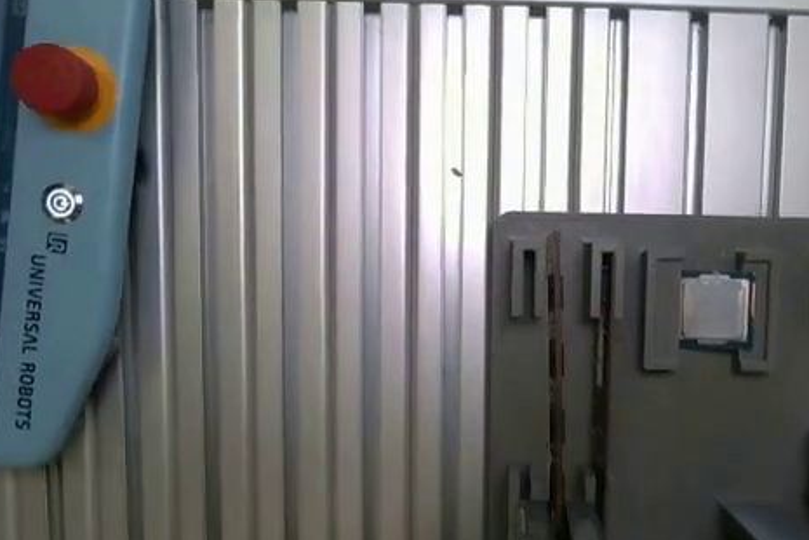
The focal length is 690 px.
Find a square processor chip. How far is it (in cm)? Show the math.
Location: (714, 309)
Opposite edges: (715, 346), (718, 273)
Span in the image = √((718 − 715)² + (346 − 273)²) = 73 px
True span ≈ 3.5 cm
Depth = focal length × true span / span in the image = 690 × 3.5 / 73 = 33.1 cm
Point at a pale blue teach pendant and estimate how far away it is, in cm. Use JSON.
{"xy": [35, 169], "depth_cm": 29.8}
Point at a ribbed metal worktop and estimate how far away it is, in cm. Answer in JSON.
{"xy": [333, 256], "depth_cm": 33.8}
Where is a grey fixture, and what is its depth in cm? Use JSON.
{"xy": [644, 432], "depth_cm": 34.2}
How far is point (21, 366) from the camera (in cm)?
30.5
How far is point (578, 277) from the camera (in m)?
0.333
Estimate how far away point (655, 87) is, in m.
0.336
